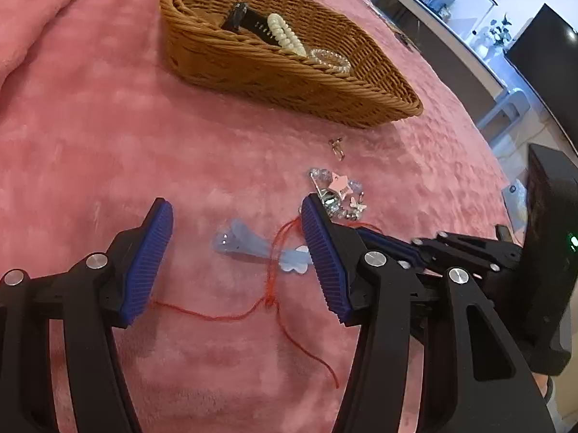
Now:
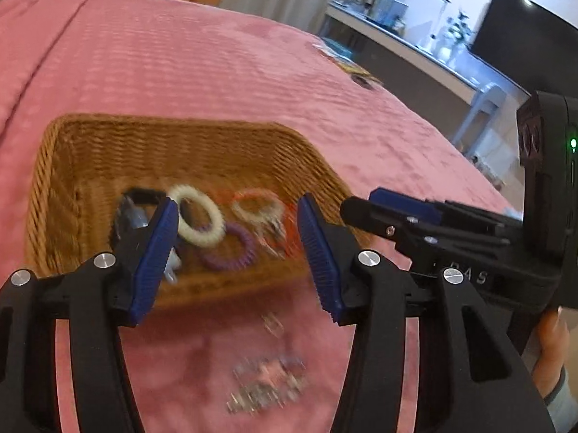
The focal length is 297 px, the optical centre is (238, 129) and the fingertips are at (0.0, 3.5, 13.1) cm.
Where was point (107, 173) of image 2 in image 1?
[204, 7]
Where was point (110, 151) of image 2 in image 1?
out of view
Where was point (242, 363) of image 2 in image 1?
[316, 171]
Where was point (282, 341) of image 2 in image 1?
[346, 167]
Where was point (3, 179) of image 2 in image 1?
out of view
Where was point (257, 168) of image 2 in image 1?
[329, 40]
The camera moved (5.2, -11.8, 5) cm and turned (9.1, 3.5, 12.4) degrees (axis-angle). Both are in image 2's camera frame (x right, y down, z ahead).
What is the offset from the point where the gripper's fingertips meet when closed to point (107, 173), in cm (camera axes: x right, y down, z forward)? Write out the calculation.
In image 1: (204, 7)
Lens distortion: too large to triangulate
Estimated depth ≈ 27.6 cm
Right of the camera ≈ -13.3 cm
Down from the camera ≈ 4.5 cm
Offset = (right, down, depth) - fingertips = (-13.3, 4.5, 27.6) - (0.0, 3.5, 13.1) = (-13.3, 1.0, 14.5) cm
Between the fingers? no
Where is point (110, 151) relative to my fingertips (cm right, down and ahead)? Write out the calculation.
In image 1: out of view, so can't triangulate
Estimated depth ≈ 27.6 cm
Right of the camera ≈ -12.7 cm
Down from the camera ≈ 2.3 cm
Offset = (right, down, depth) - fingertips = (-12.7, 2.3, 27.6) - (0.0, 3.5, 13.1) = (-12.7, -1.2, 14.5) cm
Between the fingers? no
